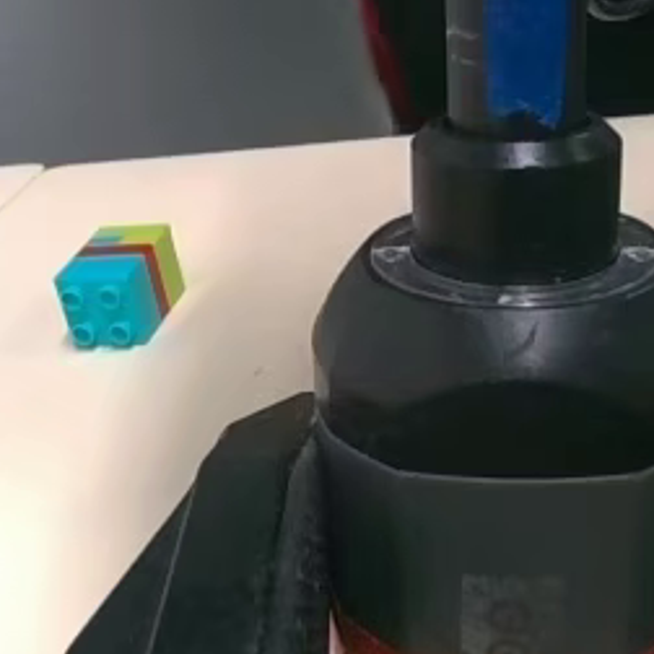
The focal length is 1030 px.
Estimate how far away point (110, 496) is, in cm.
33.0
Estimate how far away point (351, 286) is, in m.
0.08
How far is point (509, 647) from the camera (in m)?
0.08
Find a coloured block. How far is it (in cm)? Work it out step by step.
Pixel: (105, 297)
Edge pixels: (63, 313), (151, 289)
Apparent size = √((151 − 63)² + (313 − 289)²) = 91 px
True size ≈ 3.6 cm
Depth = focal length × true size ÷ apparent size = 1030 × 3.6 ÷ 91 = 40.7 cm
